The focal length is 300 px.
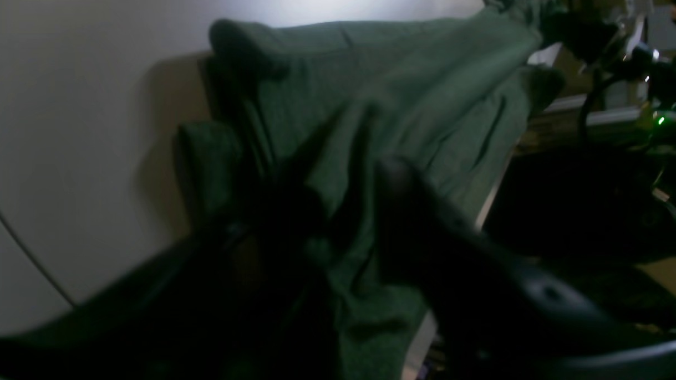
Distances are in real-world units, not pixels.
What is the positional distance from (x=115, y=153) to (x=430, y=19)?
247 mm

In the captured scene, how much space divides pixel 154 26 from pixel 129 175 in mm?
56

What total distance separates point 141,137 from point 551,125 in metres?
1.04

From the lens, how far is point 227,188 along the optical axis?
12.2cm

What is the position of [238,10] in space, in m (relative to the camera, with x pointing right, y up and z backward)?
(-0.045, 0.081, -0.136)

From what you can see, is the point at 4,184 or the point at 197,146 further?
the point at 197,146

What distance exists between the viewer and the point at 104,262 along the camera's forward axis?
102 mm

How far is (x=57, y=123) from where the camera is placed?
3.64 inches

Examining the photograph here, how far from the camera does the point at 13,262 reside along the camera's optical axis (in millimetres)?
86

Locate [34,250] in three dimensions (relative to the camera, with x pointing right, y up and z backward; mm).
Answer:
(-89, -18, -89)

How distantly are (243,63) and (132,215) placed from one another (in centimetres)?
7.1

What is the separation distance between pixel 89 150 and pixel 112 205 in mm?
19

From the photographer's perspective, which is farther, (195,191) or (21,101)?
(195,191)

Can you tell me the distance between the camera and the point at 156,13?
11.2cm

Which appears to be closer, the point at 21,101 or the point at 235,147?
the point at 21,101

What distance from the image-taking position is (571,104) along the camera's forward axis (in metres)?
0.80

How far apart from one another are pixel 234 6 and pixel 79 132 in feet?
0.27

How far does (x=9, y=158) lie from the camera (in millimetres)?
85

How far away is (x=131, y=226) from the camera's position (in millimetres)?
107

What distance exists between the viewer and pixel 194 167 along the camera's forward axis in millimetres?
120

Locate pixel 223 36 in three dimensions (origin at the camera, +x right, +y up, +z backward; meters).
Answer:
(-0.045, 0.061, -0.120)
